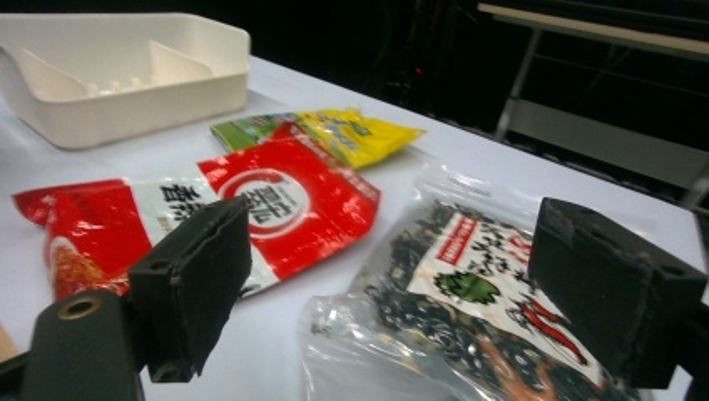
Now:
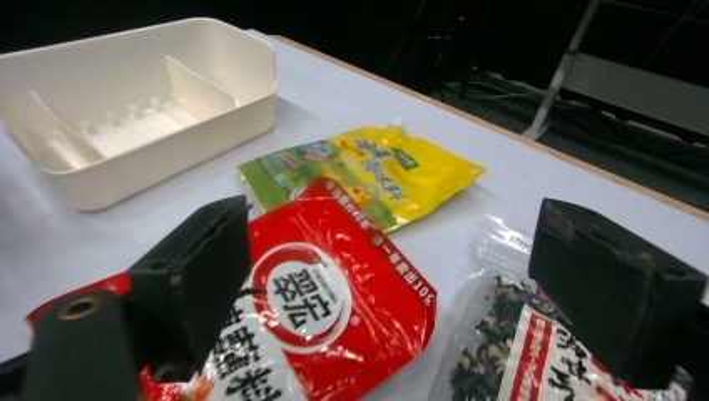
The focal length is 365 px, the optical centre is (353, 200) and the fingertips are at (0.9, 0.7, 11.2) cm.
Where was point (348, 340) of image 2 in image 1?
[303, 228]
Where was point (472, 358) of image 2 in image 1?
[410, 234]
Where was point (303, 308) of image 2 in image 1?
[267, 210]
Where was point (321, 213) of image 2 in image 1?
[286, 149]
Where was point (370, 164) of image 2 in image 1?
[329, 127]
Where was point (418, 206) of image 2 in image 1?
[370, 155]
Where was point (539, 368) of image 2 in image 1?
[464, 241]
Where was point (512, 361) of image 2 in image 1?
[442, 237]
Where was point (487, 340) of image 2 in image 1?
[423, 227]
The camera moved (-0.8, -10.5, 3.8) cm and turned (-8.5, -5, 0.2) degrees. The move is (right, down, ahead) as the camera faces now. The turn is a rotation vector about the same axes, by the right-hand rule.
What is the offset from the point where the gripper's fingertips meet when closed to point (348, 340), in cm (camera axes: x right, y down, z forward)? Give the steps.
Same point in image 1: (303, 228)
Lens distortion: small
Without the rotation = (303, 228) rotated by (8.5, 5, -0.2) degrees = (335, 174)
Parallax in y = 174 − 340 = -166 px
Pixels from centre = 174 − 200 = -26 px
Depth = (focal length × move down − pixels from centre × move ahead) ÷ parallax = (365 × (-10.5) − (-26) × 3.8) ÷ (-166) = (-3832.5 − (-98.8)) ÷ (-166) = -3733.7 ÷ (-166) = 22.5 cm
Right of the camera = (x − centre x) × depth ÷ focal length = (348 − 353) × 22.5 ÷ 365 = -0.3 cm
Down from the camera = (y − centre y) × depth ÷ focal length = (340 − 200) × 22.5 ÷ 365 = 8.6 cm
Offset = (right, down, depth) − fingertips = (-0.3, 8.6, 22.5) − (0.9, 0.7, 11.2) = (-1.2, 7.9, 11.3) cm
Between the fingers? no
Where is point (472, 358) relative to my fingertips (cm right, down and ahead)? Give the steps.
Same point in image 1: (410, 234)
Lens distortion: small
Without the rotation = (410, 234) rotated by (8.5, 5, -0.2) degrees = (443, 180)
Parallax in y = 180 − 358 = -178 px
Pixels from centre = 180 − 200 = -20 px
Depth = (focal length × move down − pixels from centre × move ahead) ÷ parallax = (365 × (-10.5) − (-20) × 3.8) ÷ (-178) = (-3832.5 − (-76)) ÷ (-178) = -3756.5 ÷ (-178) = 21.1 cm
Right of the camera = (x − centre x) × depth ÷ focal length = (472 − 353) × 21.1 ÷ 365 = 6.9 cm
Down from the camera = (y − centre y) × depth ÷ focal length = (358 − 200) × 21.1 ÷ 365 = 9.1 cm
Offset = (right, down, depth) − fingertips = (6.9, 9.1, 21.1) − (0.9, 0.7, 11.2) = (6.0, 8.4, 9.9) cm
Between the fingers? no
